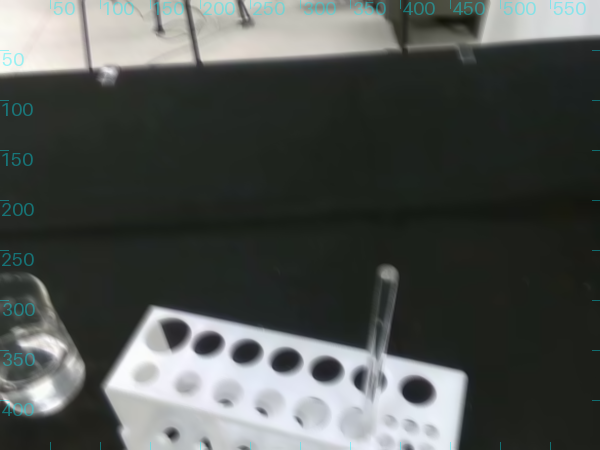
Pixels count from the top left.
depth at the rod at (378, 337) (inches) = 11.5
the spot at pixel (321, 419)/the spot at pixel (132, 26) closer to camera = spot at pixel (321, 419)
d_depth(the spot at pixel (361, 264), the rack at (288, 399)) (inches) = 7.9
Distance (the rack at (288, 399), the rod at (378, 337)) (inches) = 5.2
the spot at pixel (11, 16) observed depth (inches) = 109.5
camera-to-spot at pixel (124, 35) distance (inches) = 102.2
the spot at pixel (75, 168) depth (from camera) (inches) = 29.1
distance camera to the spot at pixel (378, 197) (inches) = 26.3
